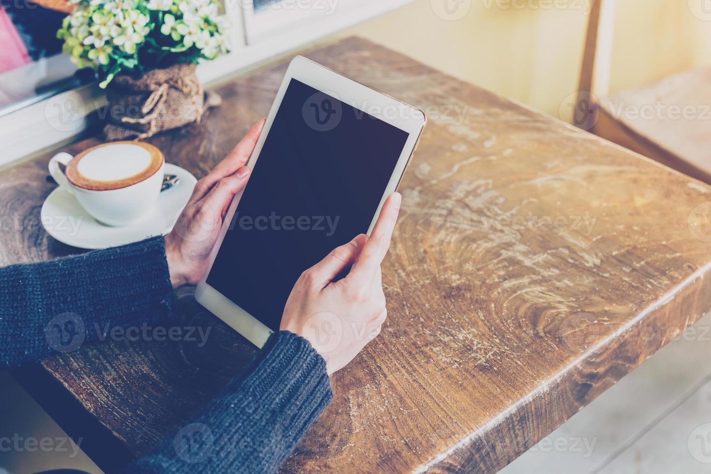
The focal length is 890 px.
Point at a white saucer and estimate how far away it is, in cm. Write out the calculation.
Location: (104, 235)
Endpoints: (45, 229), (186, 202)
Span in pixels = √((186 - 45)² + (229 - 202)²) = 144 px
Physical span ≈ 14.3 cm
Depth = focal length × physical span / span in pixels = 890 × 14.3 / 144 = 88.4 cm
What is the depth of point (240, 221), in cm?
80.6
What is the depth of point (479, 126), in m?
1.028
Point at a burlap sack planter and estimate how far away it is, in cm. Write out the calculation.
Location: (155, 102)
Endpoints: (107, 115), (216, 94)
Span in pixels = √((216 - 107)² + (115 - 94)²) = 111 px
Physical span ≈ 12.6 cm
Depth = focal length × physical span / span in pixels = 890 × 12.6 / 111 = 101.0 cm
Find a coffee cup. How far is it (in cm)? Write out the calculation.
Location: (113, 180)
Endpoints: (51, 174), (160, 184)
Span in pixels = √((160 - 51)² + (184 - 174)²) = 109 px
Physical span ≈ 10.6 cm
Depth = focal length × physical span / span in pixels = 890 × 10.6 / 109 = 86.6 cm
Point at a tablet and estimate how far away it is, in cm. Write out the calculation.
Location: (306, 190)
Endpoints: (225, 320), (368, 88)
Span in pixels = √((368 - 225)² + (320 - 88)²) = 273 px
Physical span ≈ 24.0 cm
Depth = focal length × physical span / span in pixels = 890 × 24.0 / 273 = 78.2 cm
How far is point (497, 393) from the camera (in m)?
0.719
